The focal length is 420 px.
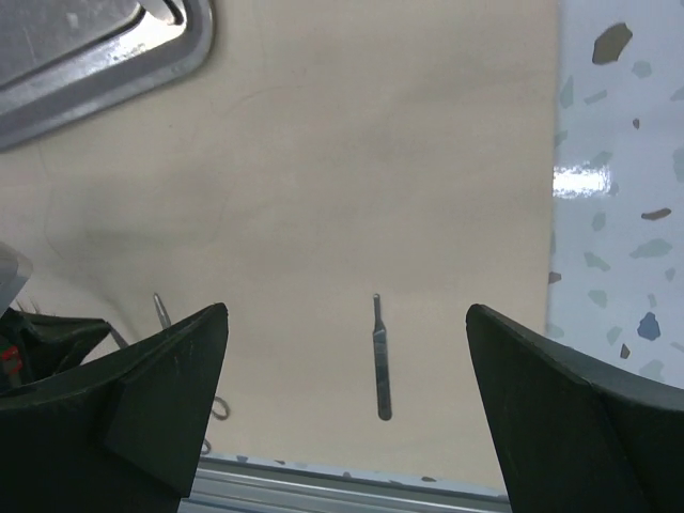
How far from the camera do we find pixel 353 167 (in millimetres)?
259

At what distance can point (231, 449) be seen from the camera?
1.404ft

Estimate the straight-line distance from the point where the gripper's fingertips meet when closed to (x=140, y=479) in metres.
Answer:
0.080

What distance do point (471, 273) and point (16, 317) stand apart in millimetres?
271

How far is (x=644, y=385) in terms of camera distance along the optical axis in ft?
0.253

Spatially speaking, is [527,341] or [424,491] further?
[424,491]

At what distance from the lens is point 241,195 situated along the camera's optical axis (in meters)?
0.285

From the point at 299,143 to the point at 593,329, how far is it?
22.5cm

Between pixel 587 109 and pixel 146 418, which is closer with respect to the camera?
pixel 146 418

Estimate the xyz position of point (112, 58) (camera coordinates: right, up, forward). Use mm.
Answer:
(-148, 127, 258)

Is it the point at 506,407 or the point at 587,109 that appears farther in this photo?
the point at 587,109

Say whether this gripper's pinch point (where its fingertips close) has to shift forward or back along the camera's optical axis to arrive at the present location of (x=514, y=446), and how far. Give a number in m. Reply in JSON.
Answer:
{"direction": "back", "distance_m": 0.042}

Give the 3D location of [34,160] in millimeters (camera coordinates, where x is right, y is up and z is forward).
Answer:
(-237, 77, 311)

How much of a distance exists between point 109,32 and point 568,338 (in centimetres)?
35.1

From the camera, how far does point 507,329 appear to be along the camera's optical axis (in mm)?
115

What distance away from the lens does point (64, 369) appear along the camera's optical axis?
0.298m

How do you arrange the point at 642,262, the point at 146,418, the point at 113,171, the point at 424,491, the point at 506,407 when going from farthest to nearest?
the point at 424,491 > the point at 113,171 > the point at 642,262 > the point at 506,407 > the point at 146,418

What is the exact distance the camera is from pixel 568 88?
0.214 metres

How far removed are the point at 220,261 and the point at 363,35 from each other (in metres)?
0.184

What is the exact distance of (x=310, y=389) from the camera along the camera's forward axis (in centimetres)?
35.9

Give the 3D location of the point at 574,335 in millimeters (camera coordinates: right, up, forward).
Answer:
(150, -48, 280)

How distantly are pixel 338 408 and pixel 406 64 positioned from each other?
0.898 ft

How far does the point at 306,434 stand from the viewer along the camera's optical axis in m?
0.389

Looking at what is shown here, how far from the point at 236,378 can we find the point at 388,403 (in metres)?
0.136

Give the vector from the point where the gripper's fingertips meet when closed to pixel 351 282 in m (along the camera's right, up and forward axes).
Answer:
(0.002, 0.004, 0.149)

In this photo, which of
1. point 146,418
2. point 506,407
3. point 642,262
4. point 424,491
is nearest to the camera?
point 146,418

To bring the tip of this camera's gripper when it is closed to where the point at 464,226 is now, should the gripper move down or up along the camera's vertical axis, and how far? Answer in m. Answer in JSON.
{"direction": "up", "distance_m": 0.041}
